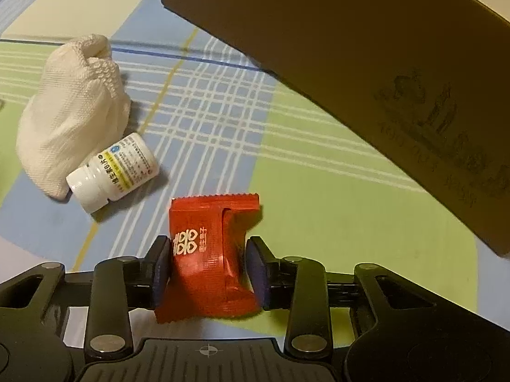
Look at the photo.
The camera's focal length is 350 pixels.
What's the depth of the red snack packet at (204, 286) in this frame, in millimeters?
127 mm.
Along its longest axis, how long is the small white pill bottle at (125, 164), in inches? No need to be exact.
2 in.
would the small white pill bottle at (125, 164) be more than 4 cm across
No.
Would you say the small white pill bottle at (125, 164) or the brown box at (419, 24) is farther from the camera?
The small white pill bottle.
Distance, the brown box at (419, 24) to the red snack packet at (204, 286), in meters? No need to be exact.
0.14 m.
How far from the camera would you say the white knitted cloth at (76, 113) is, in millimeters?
176 mm.
